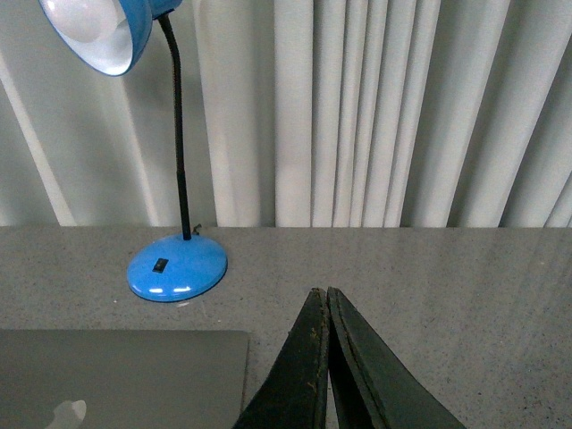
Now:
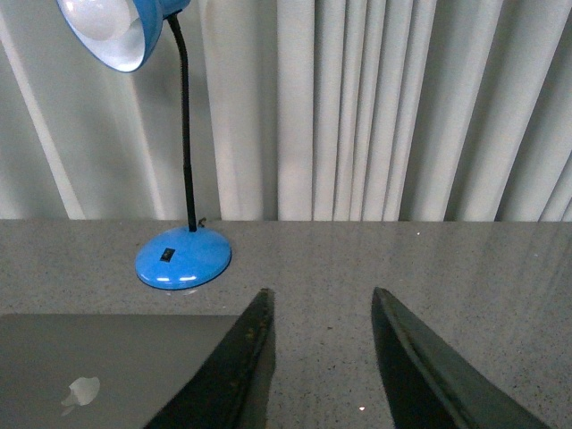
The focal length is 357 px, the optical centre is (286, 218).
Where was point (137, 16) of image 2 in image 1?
[124, 16]
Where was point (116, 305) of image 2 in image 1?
[106, 318]
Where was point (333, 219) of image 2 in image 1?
[333, 225]
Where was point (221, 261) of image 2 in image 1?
[216, 271]
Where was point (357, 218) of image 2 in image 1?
[358, 224]
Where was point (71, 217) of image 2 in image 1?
[61, 224]
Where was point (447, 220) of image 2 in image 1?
[450, 226]
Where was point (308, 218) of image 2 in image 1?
[307, 224]
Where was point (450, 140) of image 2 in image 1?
[454, 145]
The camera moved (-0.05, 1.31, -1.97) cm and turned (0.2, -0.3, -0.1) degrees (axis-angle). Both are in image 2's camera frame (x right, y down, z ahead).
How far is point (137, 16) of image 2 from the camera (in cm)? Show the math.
In image 1: (124, 16)
Lens distortion: small
With the camera's turn undone = (124, 16) rotated by (-0.2, 0.3, 0.1) degrees = (127, 18)
Shift in x = 127 - 137 = -10 px
Pixels from centre = 127 - 286 = -159 px
Depth = (focal length · move right - pixels from centre · move ahead) / shift = (357 · (-0.05) - (-159) · (-1.97)) / (-10) = (-17.85 - 313.23) / (-10) = -331.08 / (-10) = 33.1 cm
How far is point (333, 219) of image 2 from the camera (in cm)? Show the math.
In image 1: (333, 225)
Lens distortion: small
With the camera's turn undone = (333, 225) rotated by (-0.2, 0.3, 0.1) degrees = (335, 226)
Shift in y = 226 - 219 = 7 px, too small to triangulate
Depth ≈ 63.9 cm
